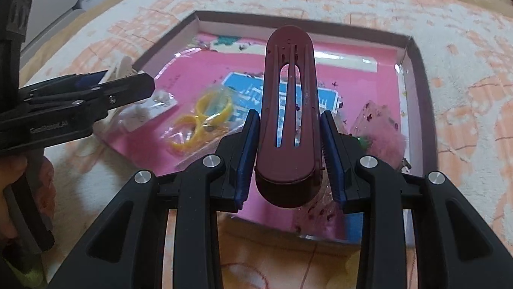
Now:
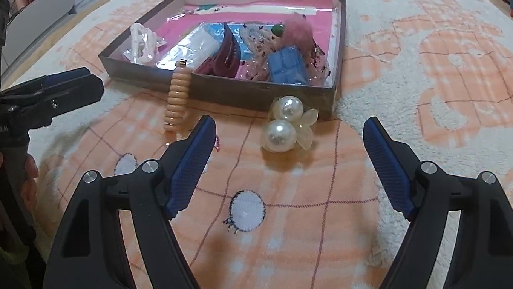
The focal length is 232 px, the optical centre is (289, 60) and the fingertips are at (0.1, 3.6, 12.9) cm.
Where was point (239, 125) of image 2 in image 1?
[293, 262]
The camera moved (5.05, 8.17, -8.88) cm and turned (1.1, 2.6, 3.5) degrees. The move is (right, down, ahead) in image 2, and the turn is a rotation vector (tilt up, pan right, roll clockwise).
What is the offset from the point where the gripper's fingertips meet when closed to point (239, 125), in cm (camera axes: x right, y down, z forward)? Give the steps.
In image 1: (293, 262)
Lens distortion: too large to triangulate
Depth by eye ≈ 19.6 cm
Right of the camera ≈ -4.4 cm
Down from the camera ≈ 5.8 cm
Offset = (right, down, depth) − fingertips = (-4.4, 5.8, 19.6) − (0.1, 3.6, 12.9) = (-4.5, 2.2, 6.7) cm
Between the fingers? no
